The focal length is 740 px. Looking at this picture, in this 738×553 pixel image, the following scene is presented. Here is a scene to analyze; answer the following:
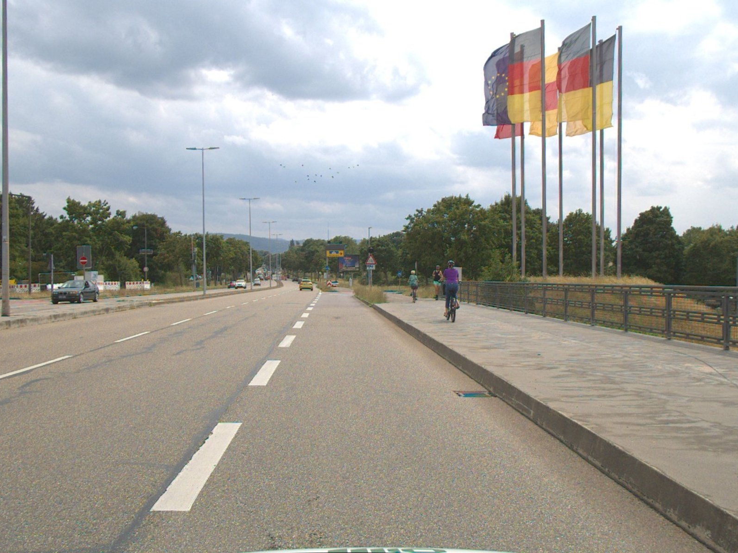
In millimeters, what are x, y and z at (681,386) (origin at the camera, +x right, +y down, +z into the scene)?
(3841, 1290, 9274)

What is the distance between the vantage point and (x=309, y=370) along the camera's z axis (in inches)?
483

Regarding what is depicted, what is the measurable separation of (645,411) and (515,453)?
1700 millimetres

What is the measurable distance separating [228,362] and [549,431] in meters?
6.90

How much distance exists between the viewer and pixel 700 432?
6.50 metres

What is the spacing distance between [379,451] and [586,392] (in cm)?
315

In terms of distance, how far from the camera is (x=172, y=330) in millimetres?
19756

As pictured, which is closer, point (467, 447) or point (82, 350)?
point (467, 447)

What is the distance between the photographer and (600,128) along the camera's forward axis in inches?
2427

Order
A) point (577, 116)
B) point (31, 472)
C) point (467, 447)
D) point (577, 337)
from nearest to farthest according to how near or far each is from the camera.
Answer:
point (31, 472)
point (467, 447)
point (577, 337)
point (577, 116)

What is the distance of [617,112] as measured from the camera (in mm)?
58296

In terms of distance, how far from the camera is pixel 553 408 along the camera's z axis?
7.84m

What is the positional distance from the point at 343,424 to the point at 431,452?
4.79ft

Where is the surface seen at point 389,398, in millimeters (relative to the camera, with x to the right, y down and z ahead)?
(263, 1505, 9641)

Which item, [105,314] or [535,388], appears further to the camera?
[105,314]

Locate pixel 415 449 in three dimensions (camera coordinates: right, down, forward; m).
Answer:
(0.42, 1.50, 6.78)

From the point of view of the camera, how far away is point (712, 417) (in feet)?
23.4

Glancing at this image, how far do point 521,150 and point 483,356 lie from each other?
2078 inches

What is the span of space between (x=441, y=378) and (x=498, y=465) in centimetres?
513

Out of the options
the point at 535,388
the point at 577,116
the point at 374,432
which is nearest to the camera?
the point at 374,432

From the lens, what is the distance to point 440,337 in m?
16.4

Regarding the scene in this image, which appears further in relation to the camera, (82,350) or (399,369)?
(82,350)

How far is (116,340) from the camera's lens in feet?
54.2
